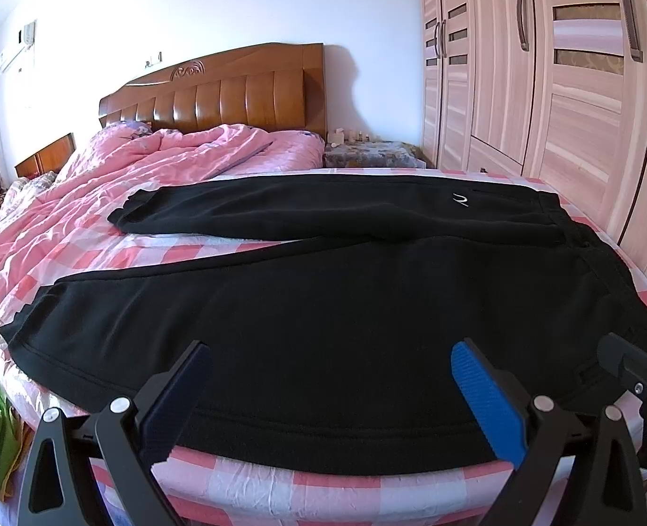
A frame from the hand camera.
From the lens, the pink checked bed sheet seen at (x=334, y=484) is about 0.143 m away.
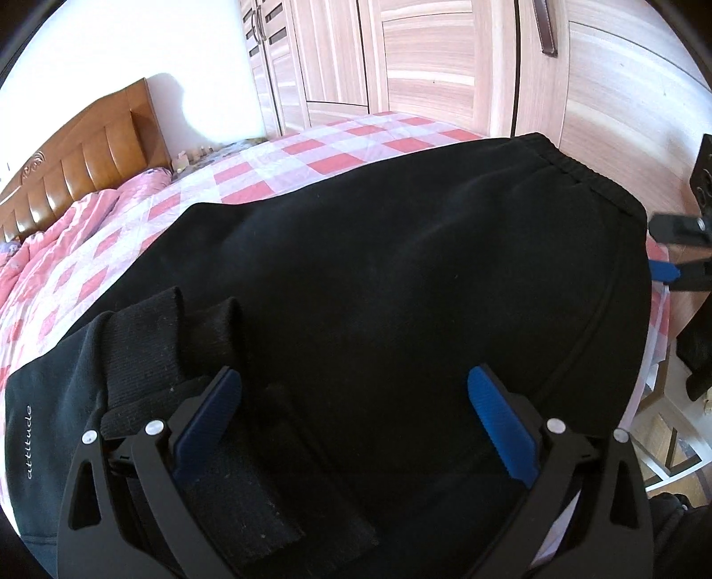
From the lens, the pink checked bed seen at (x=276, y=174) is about 0.299 m away.
